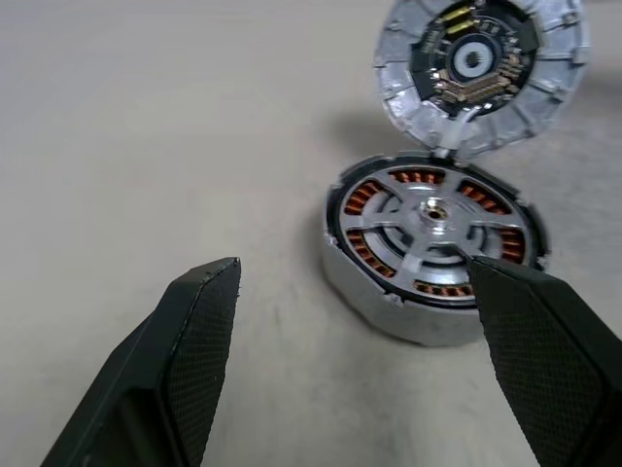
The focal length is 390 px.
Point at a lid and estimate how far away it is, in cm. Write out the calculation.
Pixel: (478, 73)
Edges: (378, 78), (580, 78)
Apparent size = 580 - 378 = 202 px
Actual size ≈ 9.1 cm
Distance = focal length * actual size / apparent size = 390 * 9.1 / 202 = 17.6 cm
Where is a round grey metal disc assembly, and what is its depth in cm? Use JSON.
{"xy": [406, 216], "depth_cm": 17.3}
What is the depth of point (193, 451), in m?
0.07
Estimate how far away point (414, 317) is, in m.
0.15
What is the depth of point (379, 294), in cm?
14.8
